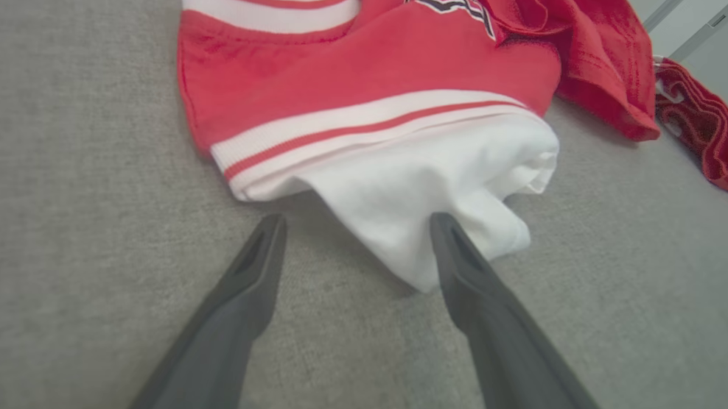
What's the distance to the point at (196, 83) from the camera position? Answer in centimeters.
11.7 cm

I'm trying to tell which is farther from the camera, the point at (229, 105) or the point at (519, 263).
The point at (519, 263)

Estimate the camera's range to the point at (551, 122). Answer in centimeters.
22.2 cm

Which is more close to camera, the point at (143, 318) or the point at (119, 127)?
The point at (143, 318)

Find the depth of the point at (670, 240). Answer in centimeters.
20.2 cm

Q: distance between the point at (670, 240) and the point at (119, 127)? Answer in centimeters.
26.9 cm

